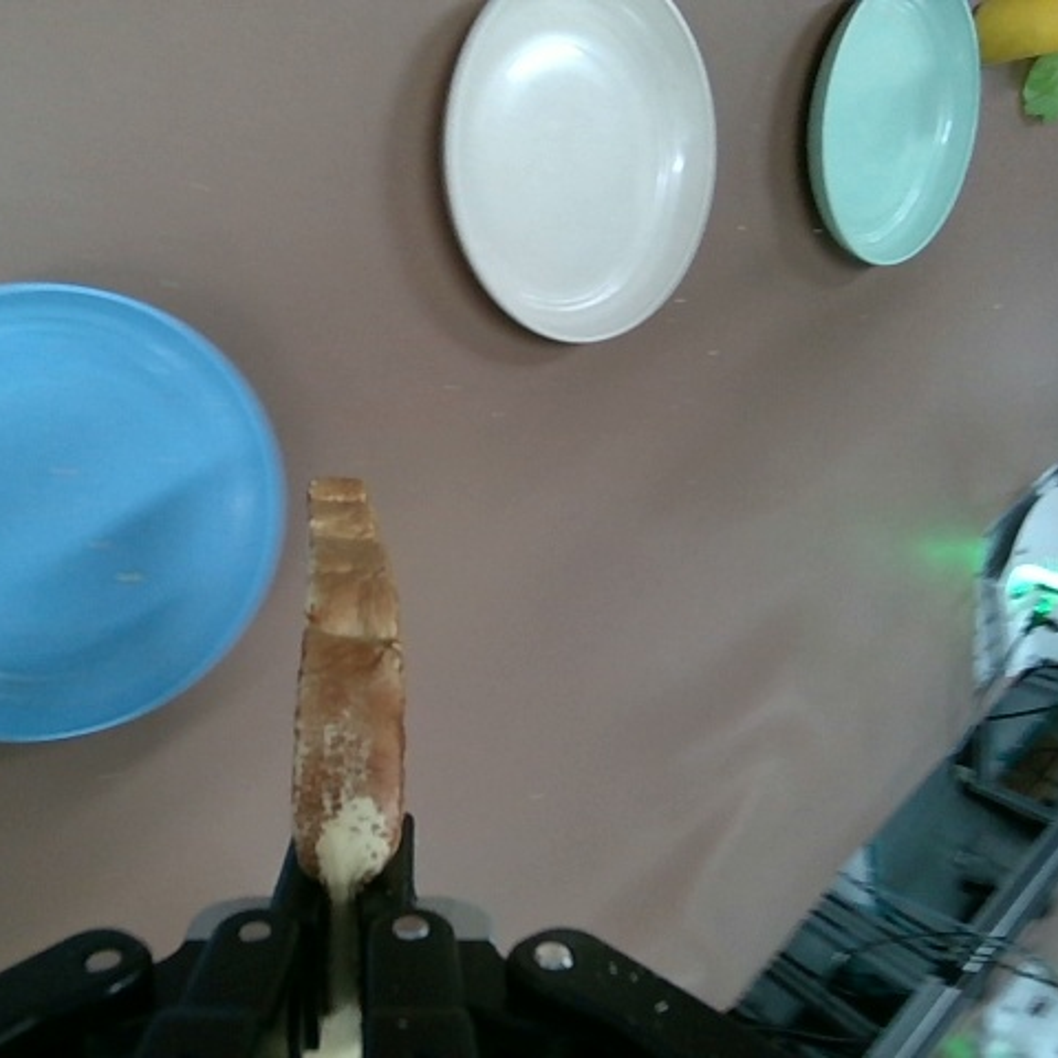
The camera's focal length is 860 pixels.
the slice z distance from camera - 14 centimeters
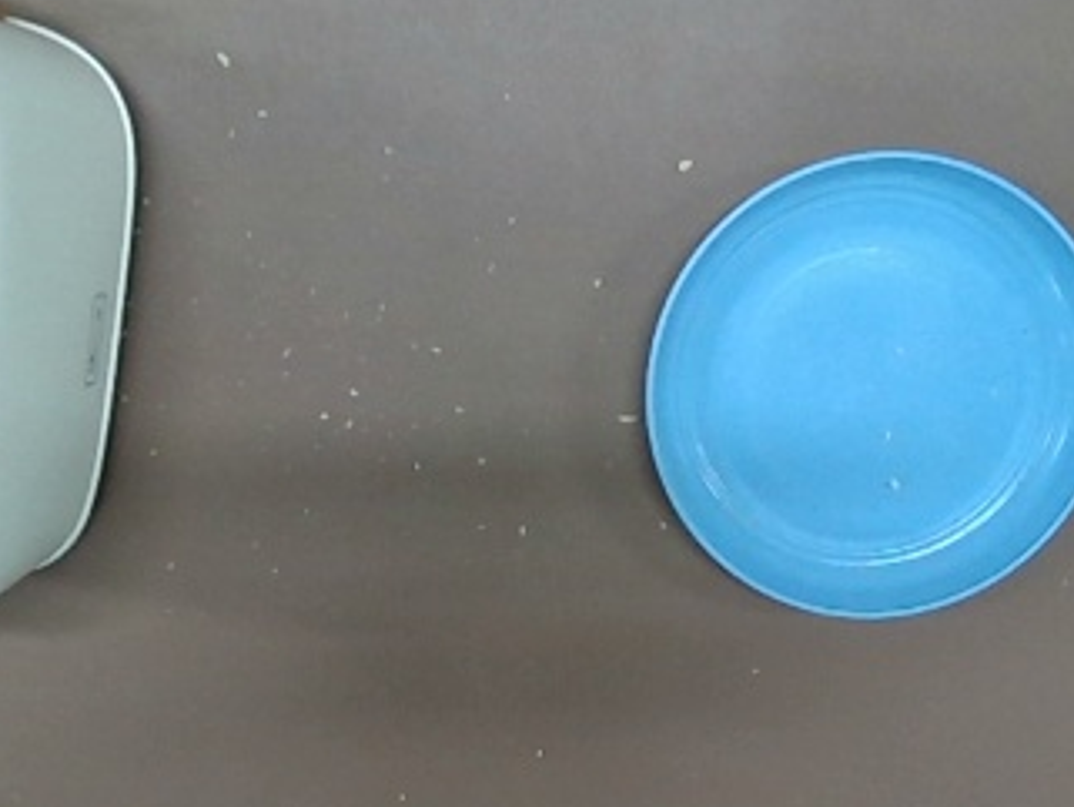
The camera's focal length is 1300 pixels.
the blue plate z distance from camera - 56 centimeters
